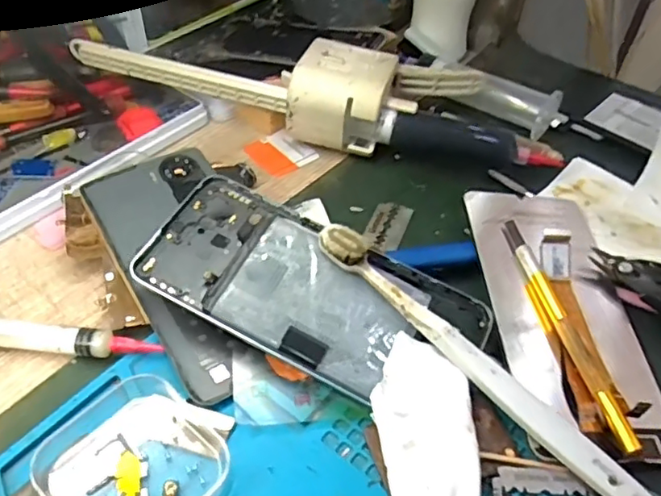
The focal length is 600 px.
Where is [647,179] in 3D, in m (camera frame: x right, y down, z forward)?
(0.200, -0.043, 0.383)

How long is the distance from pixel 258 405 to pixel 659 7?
205.0 centimetres

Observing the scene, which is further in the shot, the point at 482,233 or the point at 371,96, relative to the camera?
the point at 371,96

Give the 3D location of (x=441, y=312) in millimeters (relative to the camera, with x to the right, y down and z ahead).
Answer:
(56, 33, 305)

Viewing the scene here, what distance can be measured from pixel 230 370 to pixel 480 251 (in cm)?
14.8

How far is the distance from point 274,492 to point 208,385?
57 millimetres

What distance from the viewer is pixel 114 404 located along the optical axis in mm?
264

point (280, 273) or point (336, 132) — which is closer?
point (280, 273)

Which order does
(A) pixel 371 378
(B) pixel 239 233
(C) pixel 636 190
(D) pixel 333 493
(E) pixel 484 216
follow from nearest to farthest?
(D) pixel 333 493, (A) pixel 371 378, (B) pixel 239 233, (E) pixel 484 216, (C) pixel 636 190

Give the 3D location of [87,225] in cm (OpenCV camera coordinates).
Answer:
(-13.4, -1.2, 33.0)

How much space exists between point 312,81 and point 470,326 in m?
0.178

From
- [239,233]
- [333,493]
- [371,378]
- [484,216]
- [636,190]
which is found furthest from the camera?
[636,190]

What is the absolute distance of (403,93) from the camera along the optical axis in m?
0.423

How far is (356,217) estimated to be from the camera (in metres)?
0.369

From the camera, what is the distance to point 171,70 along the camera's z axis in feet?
1.323

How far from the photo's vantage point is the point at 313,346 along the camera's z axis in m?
0.279

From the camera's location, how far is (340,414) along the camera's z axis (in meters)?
0.273

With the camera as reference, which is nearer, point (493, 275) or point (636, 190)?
point (493, 275)

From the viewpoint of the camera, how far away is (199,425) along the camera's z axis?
10.25 inches

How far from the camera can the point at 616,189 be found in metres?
0.384

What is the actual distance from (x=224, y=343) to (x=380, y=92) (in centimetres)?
18.4

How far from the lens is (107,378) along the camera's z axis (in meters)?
0.276

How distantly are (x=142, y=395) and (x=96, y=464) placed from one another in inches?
1.41
